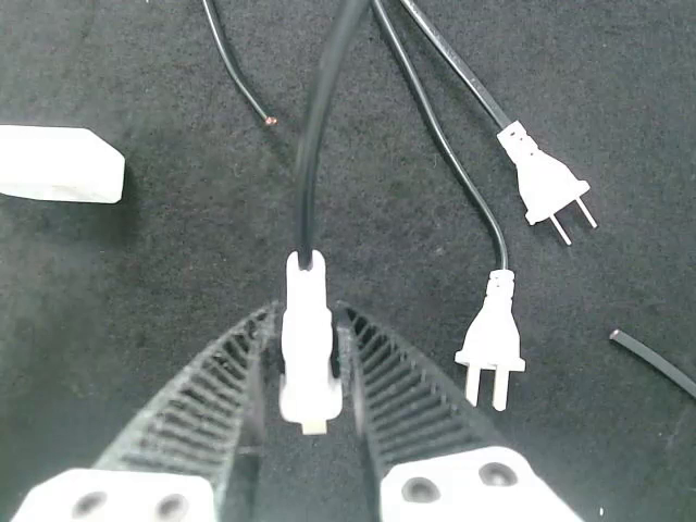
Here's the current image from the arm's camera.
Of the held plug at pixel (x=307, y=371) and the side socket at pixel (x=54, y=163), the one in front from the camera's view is the held plug.
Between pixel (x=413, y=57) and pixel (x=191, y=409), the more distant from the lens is pixel (x=413, y=57).
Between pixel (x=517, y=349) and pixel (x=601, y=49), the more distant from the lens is pixel (x=601, y=49).
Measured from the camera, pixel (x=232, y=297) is 0.194m away.
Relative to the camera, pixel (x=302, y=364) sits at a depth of 0.122m.
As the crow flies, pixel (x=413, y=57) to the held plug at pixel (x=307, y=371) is 0.147m.
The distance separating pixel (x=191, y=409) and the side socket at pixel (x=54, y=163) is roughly 0.119m.
